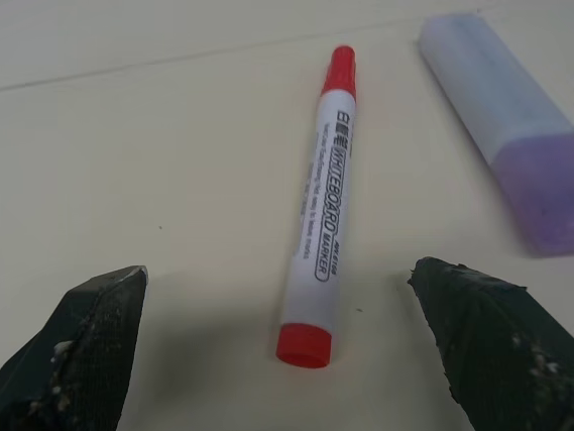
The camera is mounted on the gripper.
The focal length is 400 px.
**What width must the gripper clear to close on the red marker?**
Around 0.014 m across.

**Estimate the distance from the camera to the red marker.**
Roughly 0.112 m from the viewpoint.

